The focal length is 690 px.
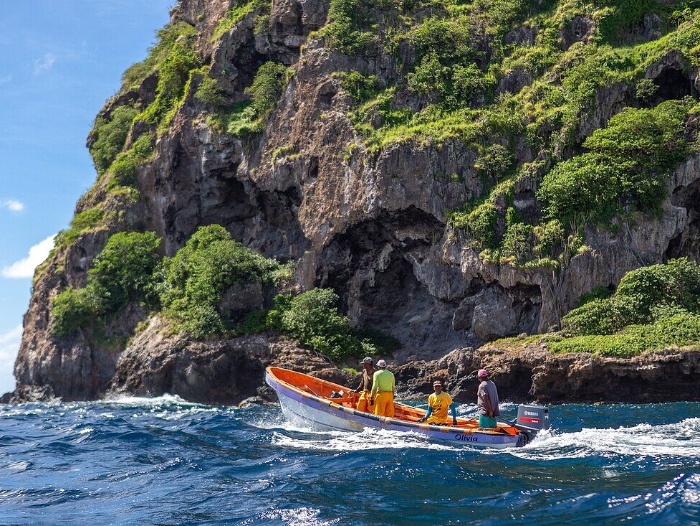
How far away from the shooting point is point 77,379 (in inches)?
1541

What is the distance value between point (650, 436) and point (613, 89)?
1979cm

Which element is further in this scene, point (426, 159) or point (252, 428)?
point (426, 159)

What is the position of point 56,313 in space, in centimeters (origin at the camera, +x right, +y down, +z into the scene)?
(-1698, 290, 4022)

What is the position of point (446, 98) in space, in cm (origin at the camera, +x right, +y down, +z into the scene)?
(491, -838, 3505)

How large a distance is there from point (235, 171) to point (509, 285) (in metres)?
19.4

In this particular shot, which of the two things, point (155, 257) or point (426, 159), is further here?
point (155, 257)

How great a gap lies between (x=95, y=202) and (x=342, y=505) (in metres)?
39.0

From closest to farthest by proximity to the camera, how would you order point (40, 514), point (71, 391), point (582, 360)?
point (40, 514)
point (582, 360)
point (71, 391)

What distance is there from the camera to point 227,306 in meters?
34.7

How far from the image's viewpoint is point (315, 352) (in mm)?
32265

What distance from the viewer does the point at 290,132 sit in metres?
38.6

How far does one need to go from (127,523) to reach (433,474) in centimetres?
569

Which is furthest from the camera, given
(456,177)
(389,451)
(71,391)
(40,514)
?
(71,391)

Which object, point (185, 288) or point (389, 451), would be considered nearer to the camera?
point (389, 451)

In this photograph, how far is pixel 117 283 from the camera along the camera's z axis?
40518 millimetres

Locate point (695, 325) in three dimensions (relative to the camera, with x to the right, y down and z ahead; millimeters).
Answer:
(12252, 2212, 24140)

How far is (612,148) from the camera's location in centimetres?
2890

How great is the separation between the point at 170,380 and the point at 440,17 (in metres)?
24.6

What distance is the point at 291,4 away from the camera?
40.8m

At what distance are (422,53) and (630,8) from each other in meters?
10.6

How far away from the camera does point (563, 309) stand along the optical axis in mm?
27959

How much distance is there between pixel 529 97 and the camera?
33521 millimetres
